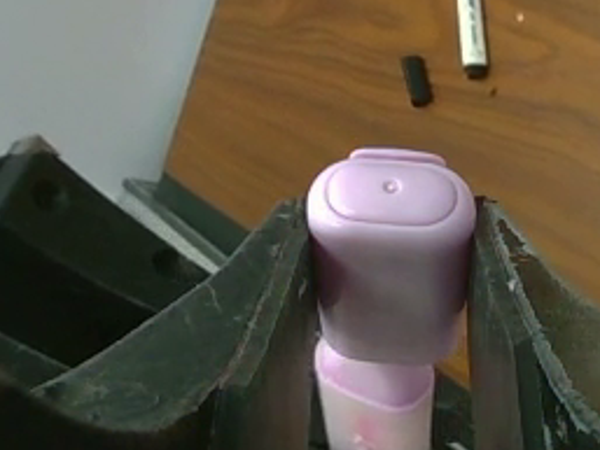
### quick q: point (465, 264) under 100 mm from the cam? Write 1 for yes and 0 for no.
0

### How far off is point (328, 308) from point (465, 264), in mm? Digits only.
22

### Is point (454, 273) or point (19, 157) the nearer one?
point (454, 273)

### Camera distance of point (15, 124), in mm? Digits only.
713

